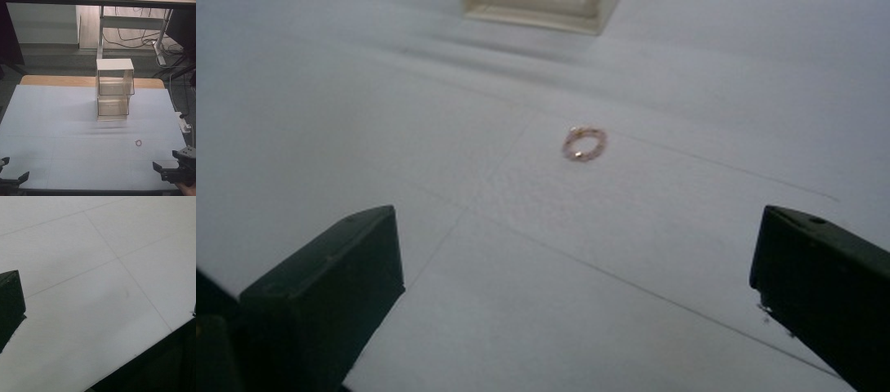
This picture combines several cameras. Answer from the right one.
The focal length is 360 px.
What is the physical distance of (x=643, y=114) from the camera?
0.799ft

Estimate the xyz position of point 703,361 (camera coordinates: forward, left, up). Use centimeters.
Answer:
(16.0, -7.2, -7.5)

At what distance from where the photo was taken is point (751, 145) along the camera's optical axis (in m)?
0.219

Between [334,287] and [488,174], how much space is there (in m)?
0.174

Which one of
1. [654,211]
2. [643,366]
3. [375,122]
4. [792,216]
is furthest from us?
[375,122]

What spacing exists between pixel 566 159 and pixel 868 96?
7.86 inches

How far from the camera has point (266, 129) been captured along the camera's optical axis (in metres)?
0.289

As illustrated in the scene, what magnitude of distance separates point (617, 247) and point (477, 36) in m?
0.236

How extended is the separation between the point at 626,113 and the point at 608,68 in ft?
0.160

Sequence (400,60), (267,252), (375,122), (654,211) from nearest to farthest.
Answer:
(654,211) → (267,252) → (375,122) → (400,60)

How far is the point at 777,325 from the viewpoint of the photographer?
6.44 inches

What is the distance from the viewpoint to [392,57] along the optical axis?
0.320m

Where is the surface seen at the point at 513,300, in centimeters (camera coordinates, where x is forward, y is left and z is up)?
(18.6, 1.5, -5.5)

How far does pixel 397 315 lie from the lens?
19.0 cm

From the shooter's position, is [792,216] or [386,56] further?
[386,56]

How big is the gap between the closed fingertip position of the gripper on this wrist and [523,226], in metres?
0.100

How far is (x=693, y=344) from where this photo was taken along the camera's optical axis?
16.4cm

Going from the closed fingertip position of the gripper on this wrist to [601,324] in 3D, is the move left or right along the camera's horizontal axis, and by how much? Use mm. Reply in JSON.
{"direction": "right", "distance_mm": 20}

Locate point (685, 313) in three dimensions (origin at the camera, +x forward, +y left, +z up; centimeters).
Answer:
(17.2, -7.0, -5.7)

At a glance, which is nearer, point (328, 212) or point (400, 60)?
point (328, 212)

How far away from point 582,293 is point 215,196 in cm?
27.2

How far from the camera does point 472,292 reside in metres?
0.192

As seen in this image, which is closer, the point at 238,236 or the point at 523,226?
the point at 523,226

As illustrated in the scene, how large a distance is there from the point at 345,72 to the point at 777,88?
348 millimetres

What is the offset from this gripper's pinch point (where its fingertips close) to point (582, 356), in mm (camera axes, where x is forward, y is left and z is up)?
(55, -10, -70)

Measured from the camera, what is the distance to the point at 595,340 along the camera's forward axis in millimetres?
170

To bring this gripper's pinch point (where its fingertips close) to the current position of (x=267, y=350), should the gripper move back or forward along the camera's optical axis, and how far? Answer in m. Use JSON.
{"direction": "back", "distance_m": 0.057}
